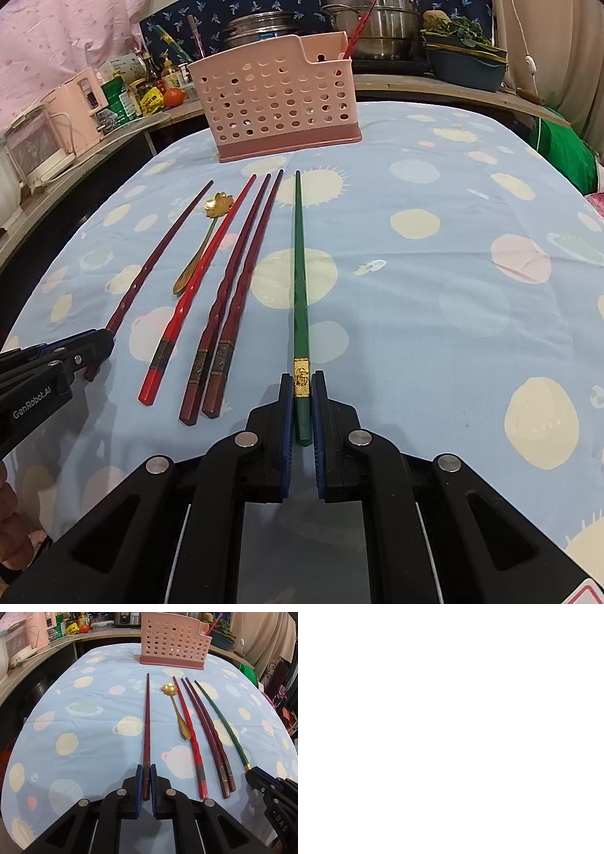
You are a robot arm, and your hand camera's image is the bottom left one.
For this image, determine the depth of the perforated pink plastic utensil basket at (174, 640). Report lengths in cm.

approximately 23.5 cm

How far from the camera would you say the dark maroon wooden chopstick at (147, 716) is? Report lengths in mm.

approximately 172 mm

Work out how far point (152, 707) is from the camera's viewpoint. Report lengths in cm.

approximately 18.7 cm

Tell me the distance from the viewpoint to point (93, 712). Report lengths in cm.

approximately 17.2 cm

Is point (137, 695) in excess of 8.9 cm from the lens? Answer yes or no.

yes

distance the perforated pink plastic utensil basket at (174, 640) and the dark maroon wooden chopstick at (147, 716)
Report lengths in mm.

approximately 221 mm

